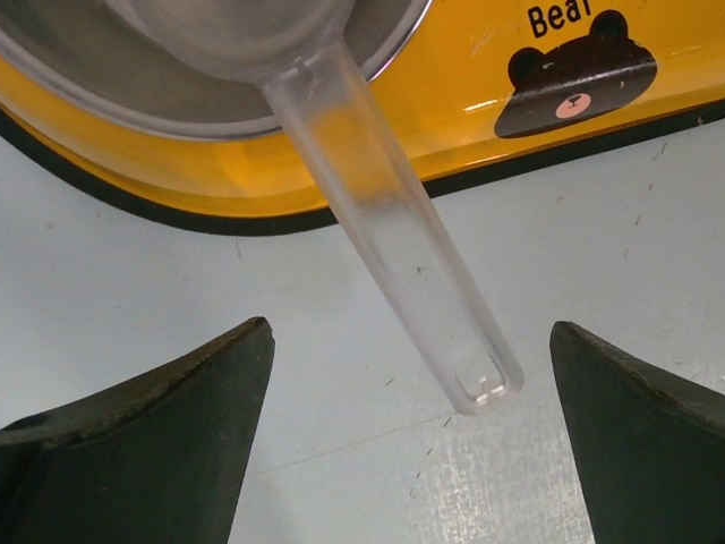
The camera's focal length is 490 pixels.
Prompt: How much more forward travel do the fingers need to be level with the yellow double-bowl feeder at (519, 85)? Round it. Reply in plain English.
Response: 6 centimetres in the pointing direction.

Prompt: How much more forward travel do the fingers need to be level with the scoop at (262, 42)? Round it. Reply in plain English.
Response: 4 centimetres in the pointing direction.

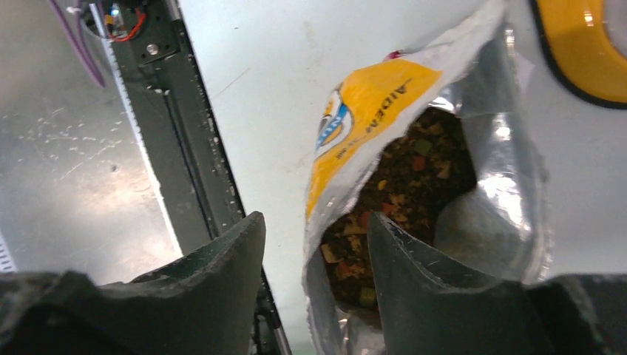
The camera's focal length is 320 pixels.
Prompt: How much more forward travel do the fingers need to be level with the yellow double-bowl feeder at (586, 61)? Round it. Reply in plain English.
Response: 24 centimetres in the pointing direction.

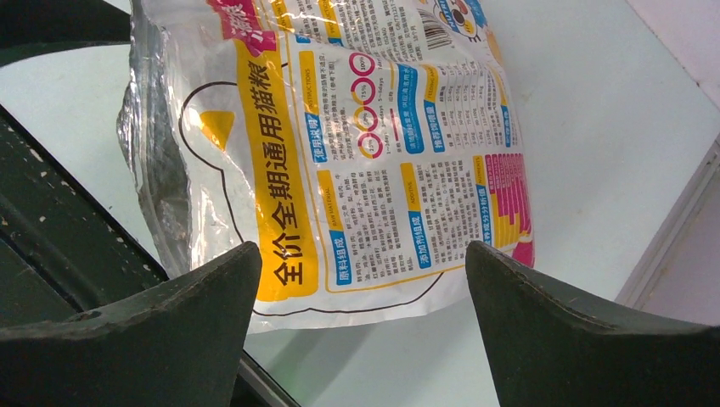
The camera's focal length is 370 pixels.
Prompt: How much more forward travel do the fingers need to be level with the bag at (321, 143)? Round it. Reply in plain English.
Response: 10 centimetres in the pointing direction.

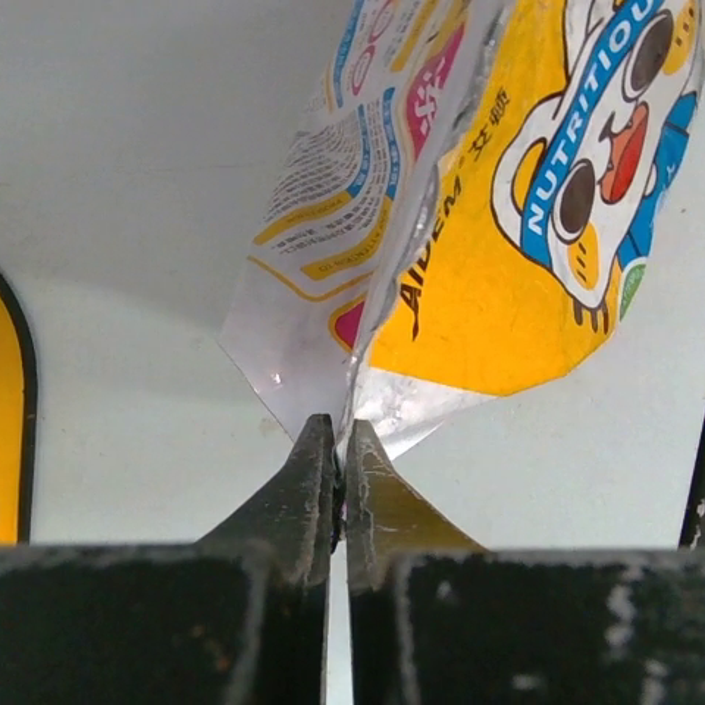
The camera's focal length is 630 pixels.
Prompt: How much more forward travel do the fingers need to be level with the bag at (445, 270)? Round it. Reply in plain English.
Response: 4 centimetres in the pointing direction.

